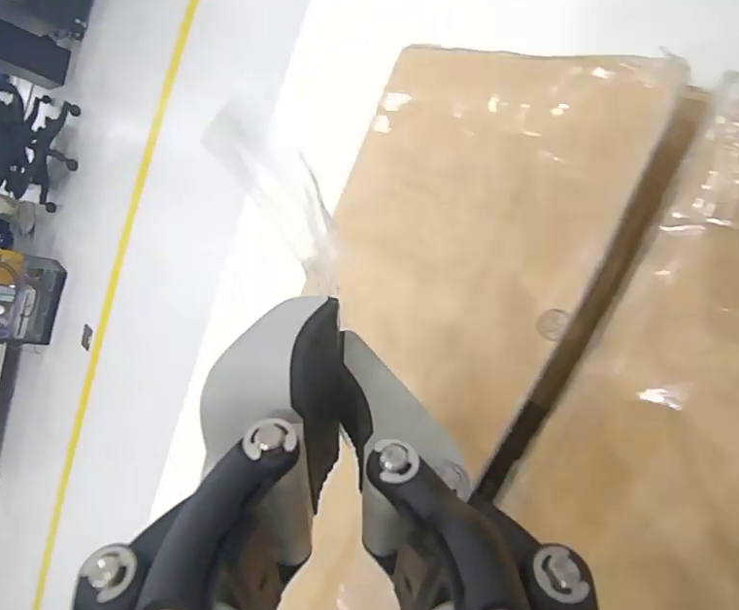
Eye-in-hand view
* **the spot at pixel <83, 31> distance from lens (centimetres):** 276
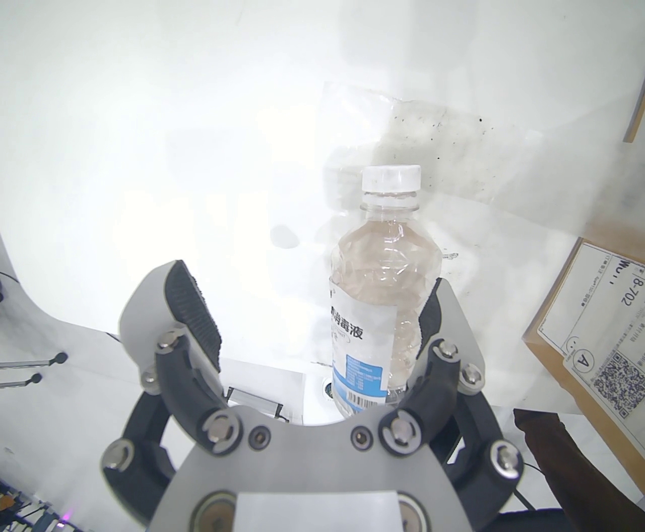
* **the spot at pixel <146, 136> distance from lens (centimetres):** 16
